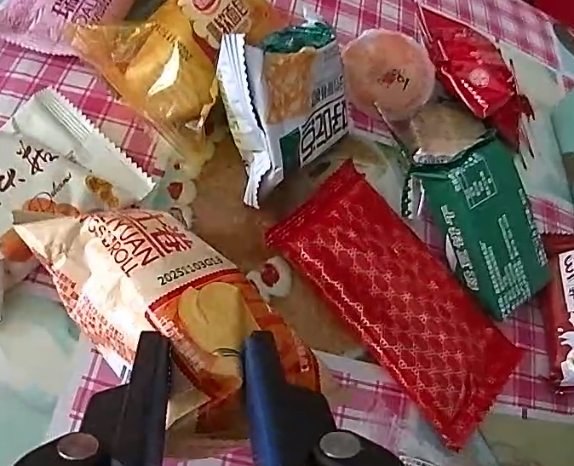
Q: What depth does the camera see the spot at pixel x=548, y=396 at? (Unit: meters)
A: It's about 0.221 meters away.
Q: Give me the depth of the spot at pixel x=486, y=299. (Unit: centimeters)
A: Depth: 21.3 centimeters.
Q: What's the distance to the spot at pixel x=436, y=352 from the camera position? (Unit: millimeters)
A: I'd estimate 203 millimeters.
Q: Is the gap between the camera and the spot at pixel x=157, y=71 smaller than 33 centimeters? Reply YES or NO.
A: YES
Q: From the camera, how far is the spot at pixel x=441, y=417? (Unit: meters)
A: 0.193 meters from the camera.
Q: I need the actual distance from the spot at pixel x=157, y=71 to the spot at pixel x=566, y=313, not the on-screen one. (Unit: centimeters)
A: approx 20.6 centimeters
